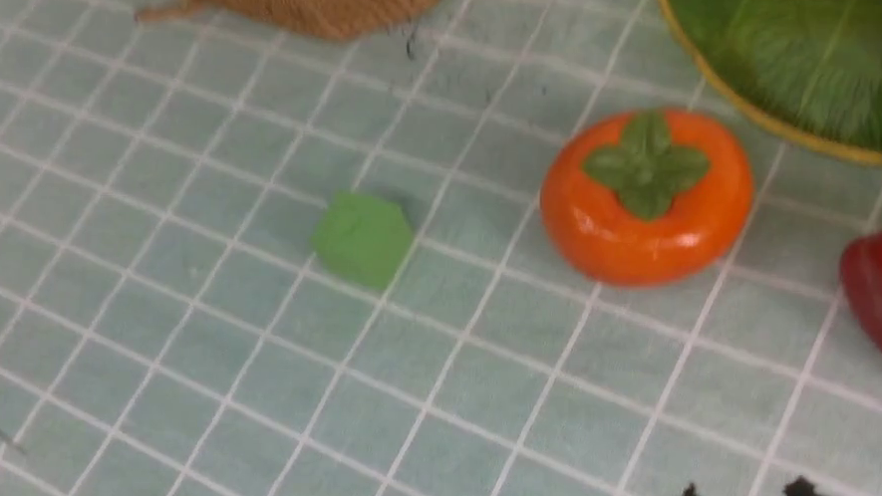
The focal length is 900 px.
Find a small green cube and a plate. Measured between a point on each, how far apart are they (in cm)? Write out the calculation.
Small green cube: pixel (361, 240), depth ≈ 43.6 cm
Plate: pixel (795, 51), depth ≈ 45.5 cm
Gap across the image ≈ 23.8 cm
Depth gap = 45.5 - 43.6 = 1.9 cm
Distance = √(gap across the image² + depth gap²) = √(23.8² + 1.9²) = 23.9 cm
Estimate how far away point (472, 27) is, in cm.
50.9
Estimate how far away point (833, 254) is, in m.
0.408
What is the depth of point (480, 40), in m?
0.504
